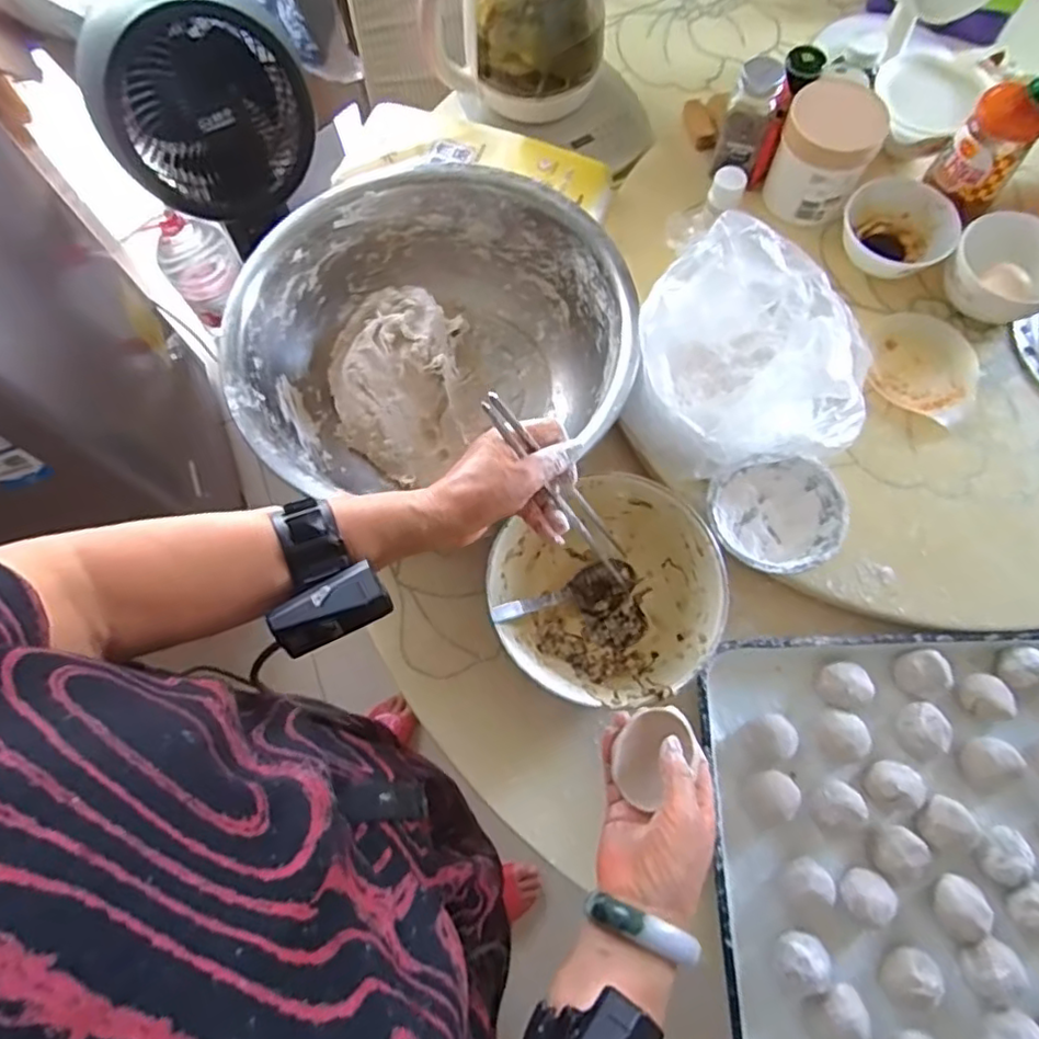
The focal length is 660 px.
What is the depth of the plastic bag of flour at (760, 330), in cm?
60.2
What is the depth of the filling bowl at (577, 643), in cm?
61.1
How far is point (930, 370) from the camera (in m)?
0.667
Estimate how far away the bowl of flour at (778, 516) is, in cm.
61.1
